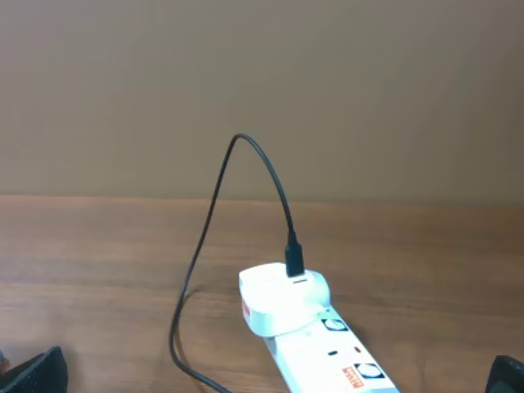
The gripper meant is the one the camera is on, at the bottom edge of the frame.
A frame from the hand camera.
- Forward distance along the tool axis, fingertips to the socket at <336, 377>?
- 157 mm.
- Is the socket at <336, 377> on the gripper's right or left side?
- Right.
